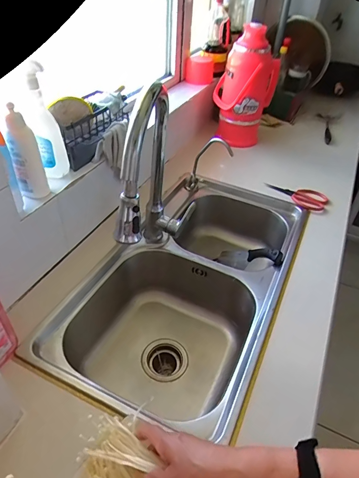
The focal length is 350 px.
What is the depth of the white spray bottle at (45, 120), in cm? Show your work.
Opposite edges: (27, 61), (60, 178)
Physical size ≈ 24.8 cm
Size in the image = √((60 − 27)² + (178 − 61)²) = 122 px
Depth = focal length × physical size / size in the image = 350 × 24.8 / 122 = 71.1 cm
